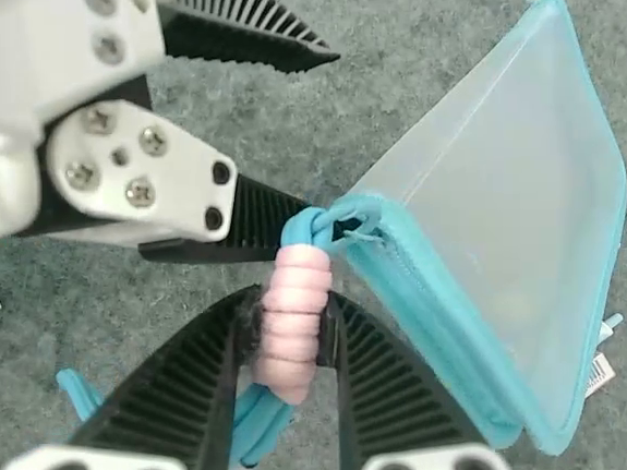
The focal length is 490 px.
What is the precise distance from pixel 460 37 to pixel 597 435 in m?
0.251

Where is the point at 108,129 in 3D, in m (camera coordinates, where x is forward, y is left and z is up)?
(0.099, 0.041, 0.021)

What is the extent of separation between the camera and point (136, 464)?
0.074 m

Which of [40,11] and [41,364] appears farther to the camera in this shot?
[41,364]

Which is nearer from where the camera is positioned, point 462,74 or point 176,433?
point 176,433

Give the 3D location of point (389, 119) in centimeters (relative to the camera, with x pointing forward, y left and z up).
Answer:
(28.7, -4.5, 6.8)

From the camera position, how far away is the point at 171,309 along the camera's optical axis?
0.259 metres

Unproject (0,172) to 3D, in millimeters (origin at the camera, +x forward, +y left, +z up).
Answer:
(85, 53, 11)

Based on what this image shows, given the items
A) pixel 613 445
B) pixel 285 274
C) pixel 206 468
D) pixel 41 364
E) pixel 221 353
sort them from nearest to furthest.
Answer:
pixel 206 468 → pixel 221 353 → pixel 285 274 → pixel 41 364 → pixel 613 445

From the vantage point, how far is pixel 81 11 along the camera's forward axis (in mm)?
89

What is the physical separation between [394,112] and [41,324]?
0.722 feet

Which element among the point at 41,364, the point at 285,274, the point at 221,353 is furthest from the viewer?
the point at 41,364

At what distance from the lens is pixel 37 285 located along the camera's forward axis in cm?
25.1

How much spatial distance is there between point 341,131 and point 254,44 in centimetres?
12.6

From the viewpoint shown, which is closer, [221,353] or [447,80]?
[221,353]

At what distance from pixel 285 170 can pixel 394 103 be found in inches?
3.03

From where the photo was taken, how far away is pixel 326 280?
137 mm

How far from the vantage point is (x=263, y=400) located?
0.422ft

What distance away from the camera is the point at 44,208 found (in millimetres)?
96

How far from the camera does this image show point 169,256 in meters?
0.131

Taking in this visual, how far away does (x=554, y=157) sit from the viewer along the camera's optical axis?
0.288m

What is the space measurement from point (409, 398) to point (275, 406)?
0.157ft

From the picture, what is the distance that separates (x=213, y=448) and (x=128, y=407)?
17mm
